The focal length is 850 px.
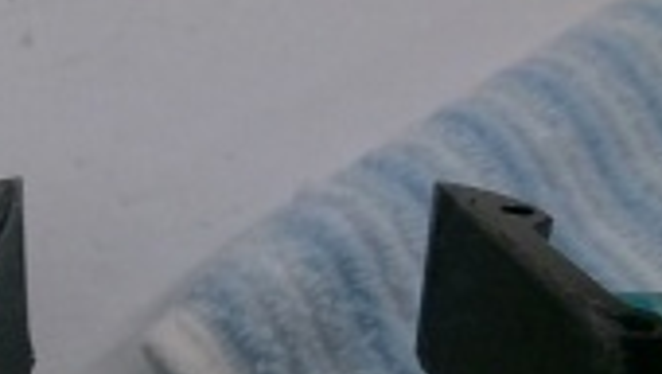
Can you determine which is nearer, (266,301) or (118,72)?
(266,301)

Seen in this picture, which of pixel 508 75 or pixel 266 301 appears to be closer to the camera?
pixel 266 301

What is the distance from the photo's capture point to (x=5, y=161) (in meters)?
0.136

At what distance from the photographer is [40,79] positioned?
0.148m

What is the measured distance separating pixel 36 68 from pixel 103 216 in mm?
35

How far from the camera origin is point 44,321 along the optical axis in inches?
4.79

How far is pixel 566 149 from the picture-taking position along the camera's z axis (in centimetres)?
17.0

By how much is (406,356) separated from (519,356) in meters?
0.043

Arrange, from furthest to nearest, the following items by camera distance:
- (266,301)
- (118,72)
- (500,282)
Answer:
(118,72) → (266,301) → (500,282)

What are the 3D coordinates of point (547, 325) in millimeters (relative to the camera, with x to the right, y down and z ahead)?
(19, 12, 81)

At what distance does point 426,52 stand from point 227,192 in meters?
0.060

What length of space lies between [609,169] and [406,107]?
1.58 inches

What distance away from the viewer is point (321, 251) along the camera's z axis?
0.129m

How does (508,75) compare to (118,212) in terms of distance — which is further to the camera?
(508,75)

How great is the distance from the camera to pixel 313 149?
158mm

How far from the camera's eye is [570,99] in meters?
0.174

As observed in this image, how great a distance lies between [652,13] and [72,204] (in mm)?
130

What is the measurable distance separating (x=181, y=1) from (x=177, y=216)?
5.3 cm

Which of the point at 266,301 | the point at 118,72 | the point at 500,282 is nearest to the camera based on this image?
the point at 500,282

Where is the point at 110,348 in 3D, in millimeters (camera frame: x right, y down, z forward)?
(-33, 24, 123)

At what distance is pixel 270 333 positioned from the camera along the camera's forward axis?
124 mm

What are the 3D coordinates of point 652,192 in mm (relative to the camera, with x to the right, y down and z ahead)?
(59, 1, 178)

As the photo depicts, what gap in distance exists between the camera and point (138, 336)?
12.5cm
